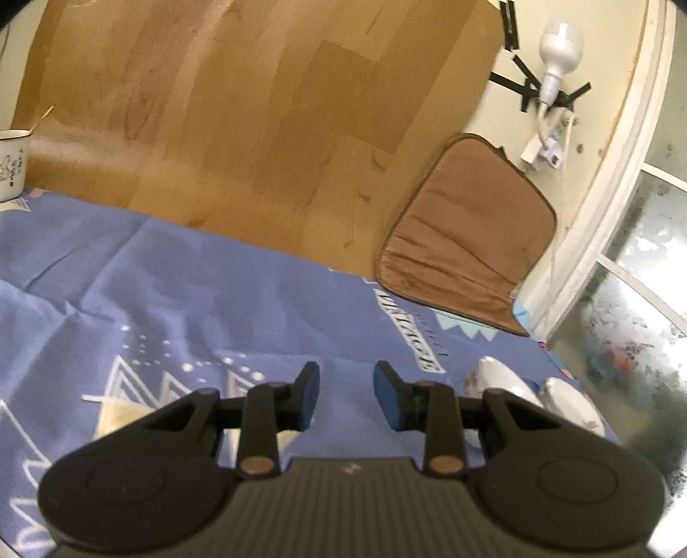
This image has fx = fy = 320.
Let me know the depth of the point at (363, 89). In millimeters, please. 391
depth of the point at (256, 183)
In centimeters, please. 43.1
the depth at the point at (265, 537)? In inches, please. 1.5
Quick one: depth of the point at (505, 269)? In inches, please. 24.4
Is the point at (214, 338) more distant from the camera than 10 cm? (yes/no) yes
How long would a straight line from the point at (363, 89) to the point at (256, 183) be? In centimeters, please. 20.7
